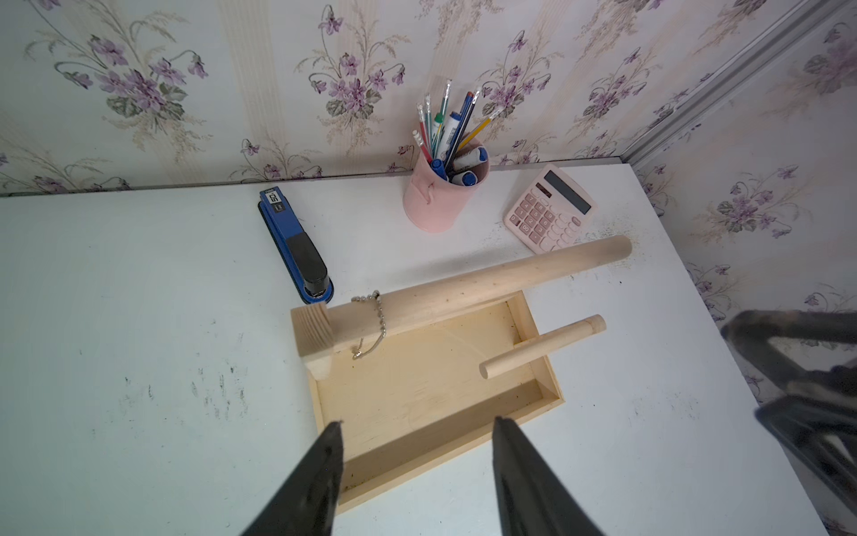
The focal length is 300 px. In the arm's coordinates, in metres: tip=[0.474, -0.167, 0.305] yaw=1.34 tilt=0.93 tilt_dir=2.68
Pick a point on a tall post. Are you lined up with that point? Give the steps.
Tall post: at (313, 332)
Where the gripper would land if lowered vertically: (350, 417)
Offset right in the picture ~ -0.039 m
Offset up in the picture ~ 0.037 m
Picture right, in the arm's axes = (cos(yaw), sin(yaw)) = (cos(1.34), sin(1.34)) = (0.229, 0.973)
Picture up, in the arm's axes = (-sin(yaw), cos(yaw)) = (-0.973, 0.229)
Move = offset right * picture right + offset up * picture up = -0.039 * (0.229, 0.973) + 0.037 * (-0.973, 0.229) = (-0.045, -0.029) m
Goal = tip + move = (0.474, -0.167) + (-0.045, -0.029) = (0.429, -0.196) m
Distance to move = sqrt((-0.045)**2 + (-0.029)**2) = 0.054 m
Lined up (within 0.02 m)? 0.054 >= 0.02, so no
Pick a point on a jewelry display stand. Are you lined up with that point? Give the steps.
Jewelry display stand: at (418, 395)
Where the gripper would land if lowered vertically: (350, 417)
Offset right in the picture ~ 0.081 m
Offset up in the picture ~ 0.024 m
Picture right, in the arm's axes = (cos(yaw), sin(yaw)) = (cos(1.34), sin(1.34)) = (0.229, 0.973)
Picture up, in the arm's axes = (-sin(yaw), cos(yaw)) = (-0.973, 0.229)
Move = offset right * picture right + offset up * picture up = 0.081 * (0.229, 0.973) + 0.024 * (-0.973, 0.229) = (-0.005, 0.084) m
Goal = tip + move = (0.474, -0.167) + (-0.005, 0.084) = (0.469, -0.083) m
Distance to move = sqrt((-0.005)**2 + 0.084**2) = 0.084 m
Lined up (within 0.02 m)? 0.084 >= 0.02, so no
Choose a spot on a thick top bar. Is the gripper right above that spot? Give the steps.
Thick top bar: at (487, 276)
Where the gripper would land if lowered vertically: (350, 417)
Offset right in the picture ~ 0.054 m
Offset up in the picture ~ 0.075 m
Picture right, in the arm's axes = (cos(yaw), sin(yaw)) = (cos(1.34), sin(1.34)) = (0.229, 0.973)
Picture up, in the arm's axes = (-sin(yaw), cos(yaw)) = (-0.973, 0.229)
Move = offset right * picture right + offset up * picture up = 0.054 * (0.229, 0.973) + 0.075 * (-0.973, 0.229) = (-0.061, 0.070) m
Goal = tip + move = (0.474, -0.167) + (-0.061, 0.070) = (0.413, -0.097) m
Distance to move = sqrt((-0.061)**2 + 0.070**2) = 0.093 m
Lined up (within 0.02 m)? 0.093 >= 0.02, so no
